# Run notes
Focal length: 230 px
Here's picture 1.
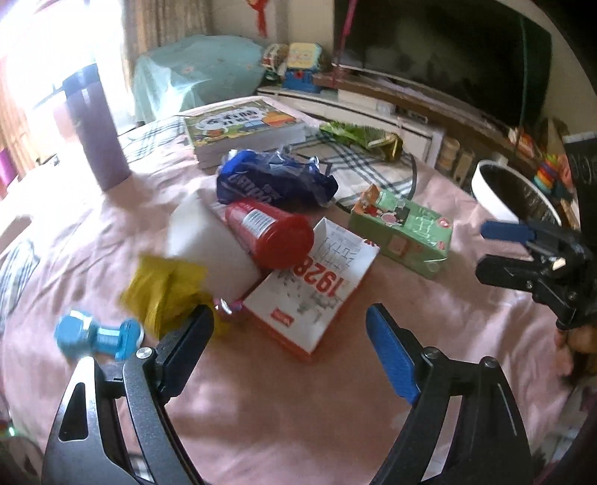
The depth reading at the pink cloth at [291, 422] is 10.2cm.
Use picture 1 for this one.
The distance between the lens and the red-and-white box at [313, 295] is 12.8cm.
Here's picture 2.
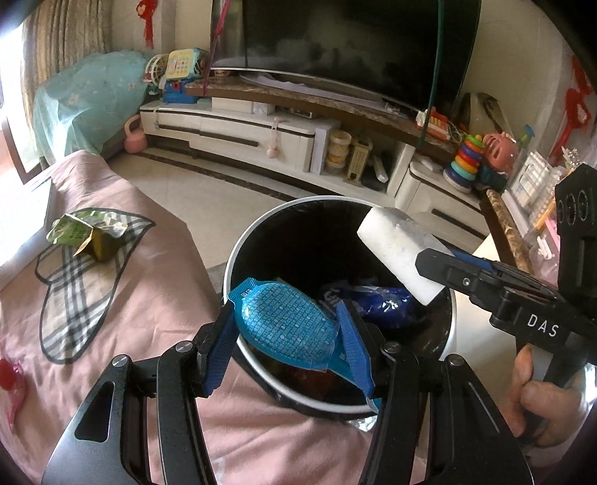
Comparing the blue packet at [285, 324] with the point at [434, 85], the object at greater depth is the point at [434, 85].
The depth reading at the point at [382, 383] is 6.1cm.
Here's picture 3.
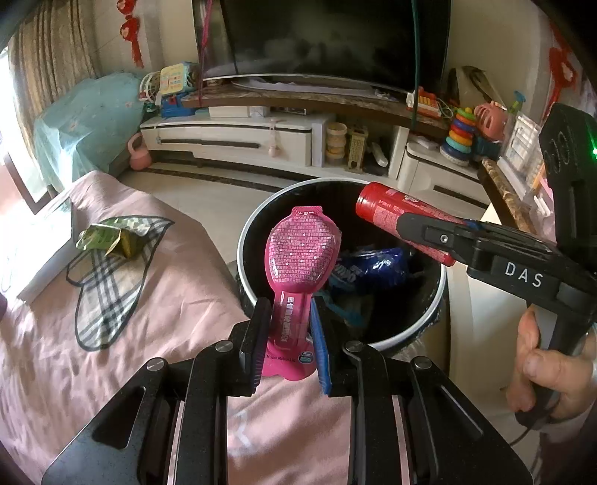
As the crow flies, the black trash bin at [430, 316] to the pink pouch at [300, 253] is 12.4cm.
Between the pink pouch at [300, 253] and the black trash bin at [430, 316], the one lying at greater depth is the black trash bin.
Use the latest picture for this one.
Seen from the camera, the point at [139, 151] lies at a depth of 124.5cm.
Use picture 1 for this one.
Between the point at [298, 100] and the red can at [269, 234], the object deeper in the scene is the point at [298, 100].
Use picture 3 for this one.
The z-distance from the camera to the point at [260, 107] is 92.5cm.
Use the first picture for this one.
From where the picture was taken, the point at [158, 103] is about 129.8cm away.
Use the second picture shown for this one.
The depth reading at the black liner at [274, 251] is 22.9cm.
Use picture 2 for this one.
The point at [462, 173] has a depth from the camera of 66.0cm.
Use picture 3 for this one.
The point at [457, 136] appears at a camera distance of 62.6cm.
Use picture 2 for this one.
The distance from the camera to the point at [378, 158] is 103.8cm.
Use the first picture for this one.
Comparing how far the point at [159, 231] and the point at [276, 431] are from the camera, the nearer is the point at [276, 431].
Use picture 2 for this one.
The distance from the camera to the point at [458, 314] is 56.8cm.
